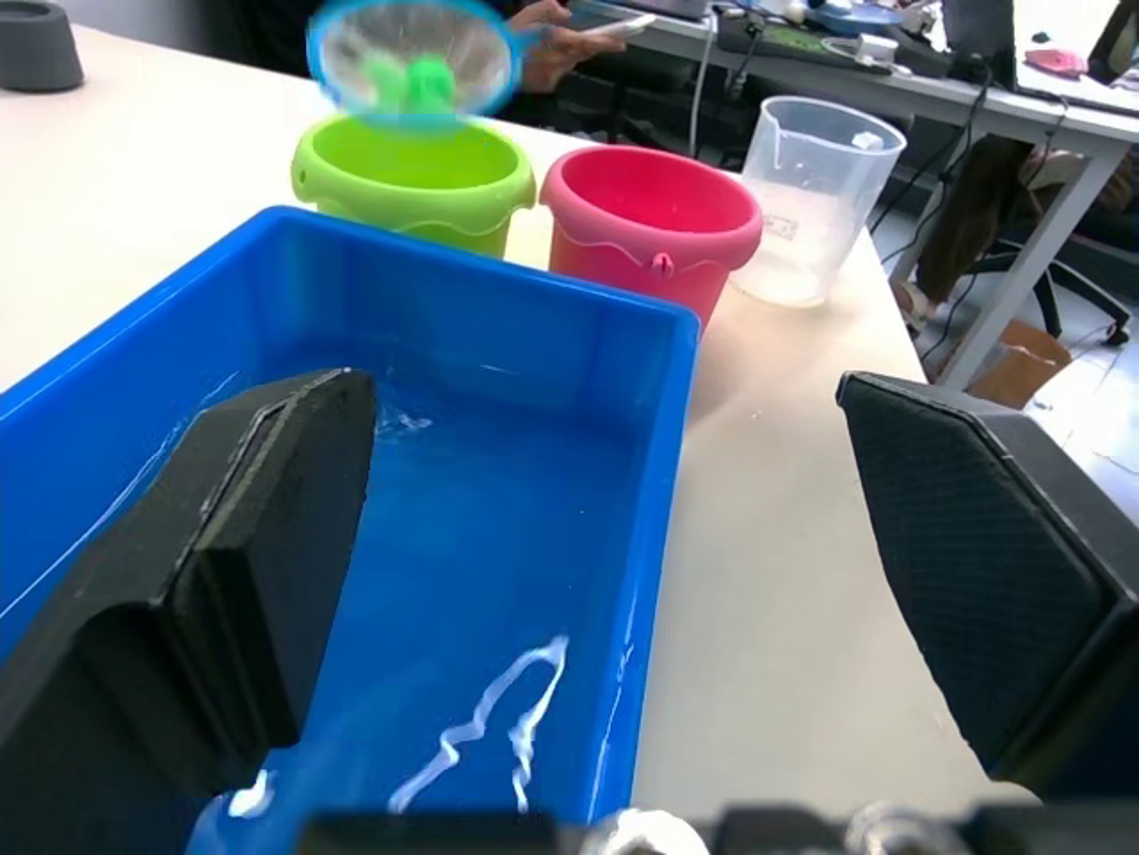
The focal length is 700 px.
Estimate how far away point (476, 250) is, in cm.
32.0
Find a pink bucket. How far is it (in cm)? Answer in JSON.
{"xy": [650, 248], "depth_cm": 31.3}
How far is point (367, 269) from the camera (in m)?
0.30
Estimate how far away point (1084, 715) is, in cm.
6.1
